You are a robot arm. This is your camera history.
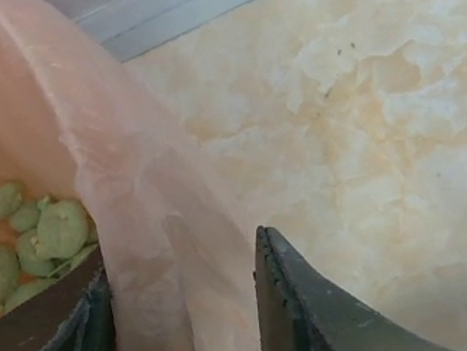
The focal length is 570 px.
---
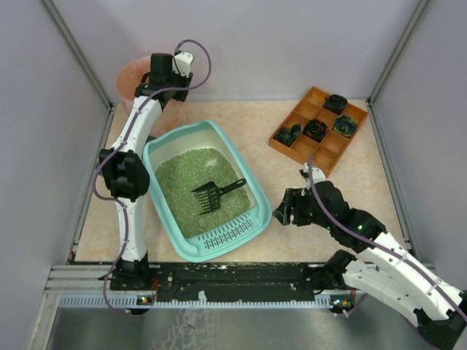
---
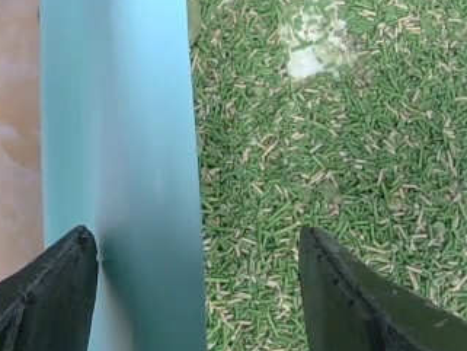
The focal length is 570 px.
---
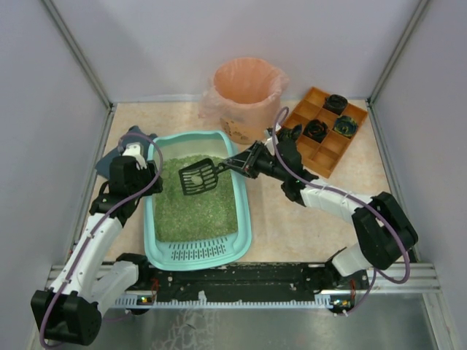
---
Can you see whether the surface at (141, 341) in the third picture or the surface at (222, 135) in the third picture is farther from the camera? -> The surface at (222, 135) in the third picture.
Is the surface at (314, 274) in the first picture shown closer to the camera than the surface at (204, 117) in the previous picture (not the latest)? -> Yep.
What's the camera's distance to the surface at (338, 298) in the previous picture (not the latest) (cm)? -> 10.9 centimetres.
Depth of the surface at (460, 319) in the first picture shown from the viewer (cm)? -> 32.4 centimetres.
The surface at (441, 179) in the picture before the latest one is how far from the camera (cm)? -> 27.8 centimetres.
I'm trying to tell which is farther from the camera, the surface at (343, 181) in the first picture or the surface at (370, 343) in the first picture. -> The surface at (343, 181) in the first picture.
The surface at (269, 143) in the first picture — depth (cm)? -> 35.0 centimetres.
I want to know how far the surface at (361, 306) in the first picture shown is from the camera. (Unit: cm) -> 9.6 centimetres.
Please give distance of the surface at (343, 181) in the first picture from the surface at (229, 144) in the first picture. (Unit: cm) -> 7.3 centimetres.
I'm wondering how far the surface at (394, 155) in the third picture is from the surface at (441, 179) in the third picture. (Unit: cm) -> 2.5 centimetres.
